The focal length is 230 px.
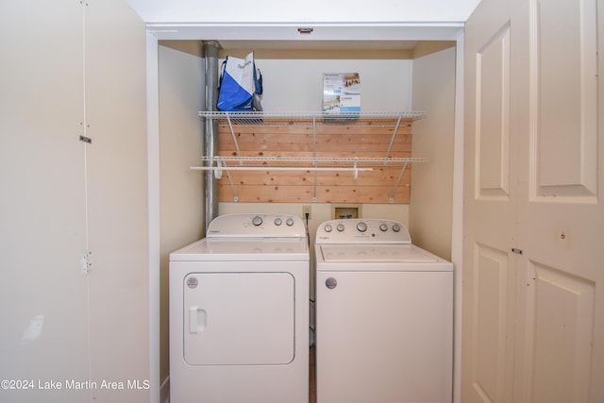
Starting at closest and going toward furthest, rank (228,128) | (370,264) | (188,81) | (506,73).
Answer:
(506,73) → (370,264) → (188,81) → (228,128)

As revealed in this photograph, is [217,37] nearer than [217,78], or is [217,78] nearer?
[217,37]

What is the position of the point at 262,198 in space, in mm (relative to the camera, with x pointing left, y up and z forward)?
(345, 25, 2062)

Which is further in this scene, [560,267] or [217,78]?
[217,78]

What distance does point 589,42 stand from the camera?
64 cm

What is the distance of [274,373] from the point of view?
1.28 m

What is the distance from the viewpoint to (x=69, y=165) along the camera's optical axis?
2.57 feet

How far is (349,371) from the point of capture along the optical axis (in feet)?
4.14

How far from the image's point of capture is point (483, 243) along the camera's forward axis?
42.1 inches

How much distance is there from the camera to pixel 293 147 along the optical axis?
2.04 meters

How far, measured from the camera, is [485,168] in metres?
1.05

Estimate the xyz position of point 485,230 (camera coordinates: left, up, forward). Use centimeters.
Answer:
(-83, -13, 106)

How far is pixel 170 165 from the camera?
147 cm

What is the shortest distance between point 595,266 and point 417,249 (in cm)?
99

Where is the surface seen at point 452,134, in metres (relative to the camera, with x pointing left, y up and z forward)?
(-0.88, 0.39, 1.36)

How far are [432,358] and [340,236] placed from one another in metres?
0.88

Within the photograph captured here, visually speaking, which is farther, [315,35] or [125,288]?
[315,35]

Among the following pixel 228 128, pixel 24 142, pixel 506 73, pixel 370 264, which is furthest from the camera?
pixel 228 128

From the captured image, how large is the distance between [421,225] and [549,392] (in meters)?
1.15

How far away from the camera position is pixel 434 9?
1185 mm

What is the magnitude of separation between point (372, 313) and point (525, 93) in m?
1.15

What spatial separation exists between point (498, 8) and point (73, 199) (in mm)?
1782

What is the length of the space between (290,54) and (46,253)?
6.89ft
